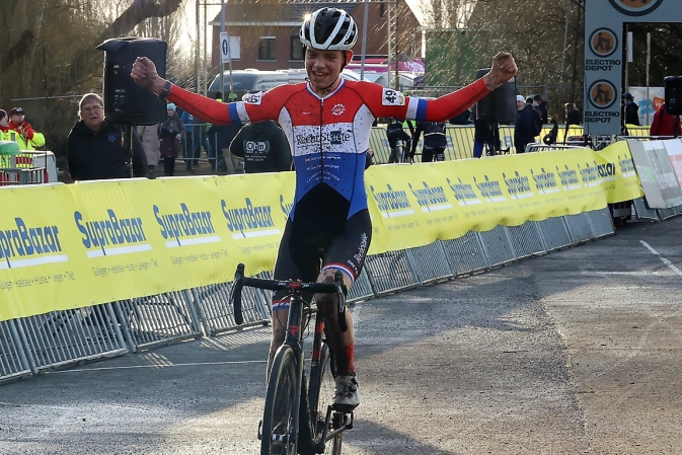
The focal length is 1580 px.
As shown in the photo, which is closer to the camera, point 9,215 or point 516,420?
point 516,420

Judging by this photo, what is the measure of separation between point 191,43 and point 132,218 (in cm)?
5661

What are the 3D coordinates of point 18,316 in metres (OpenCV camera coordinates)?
(-2.13, 0.59, 10.46)

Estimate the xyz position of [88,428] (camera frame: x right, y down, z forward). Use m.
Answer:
(-1.40, 1.11, 8.77)

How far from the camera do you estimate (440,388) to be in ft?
33.4

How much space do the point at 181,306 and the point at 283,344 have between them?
6230 mm

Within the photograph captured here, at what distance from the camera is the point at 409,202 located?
16.6m

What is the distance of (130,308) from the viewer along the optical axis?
40.5ft

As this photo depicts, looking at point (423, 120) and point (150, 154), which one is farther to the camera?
point (150, 154)

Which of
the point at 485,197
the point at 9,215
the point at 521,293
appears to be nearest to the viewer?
the point at 9,215

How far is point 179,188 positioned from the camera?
12.8 m

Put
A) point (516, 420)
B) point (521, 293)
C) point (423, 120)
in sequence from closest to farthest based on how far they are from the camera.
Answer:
point (423, 120) < point (516, 420) < point (521, 293)

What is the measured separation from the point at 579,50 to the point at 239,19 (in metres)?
25.9

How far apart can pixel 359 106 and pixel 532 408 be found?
3.01 m

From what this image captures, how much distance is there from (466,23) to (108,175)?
53.1 metres

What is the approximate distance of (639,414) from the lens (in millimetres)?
9205

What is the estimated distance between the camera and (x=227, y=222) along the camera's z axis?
13315 millimetres

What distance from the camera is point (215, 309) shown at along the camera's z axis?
13183 mm

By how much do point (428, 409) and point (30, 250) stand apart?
3.11 m

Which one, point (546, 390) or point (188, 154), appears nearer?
point (546, 390)

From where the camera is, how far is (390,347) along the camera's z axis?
1209 cm

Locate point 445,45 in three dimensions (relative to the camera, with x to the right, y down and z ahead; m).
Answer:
(4.26, -7.44, 64.70)

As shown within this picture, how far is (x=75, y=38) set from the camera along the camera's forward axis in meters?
33.5
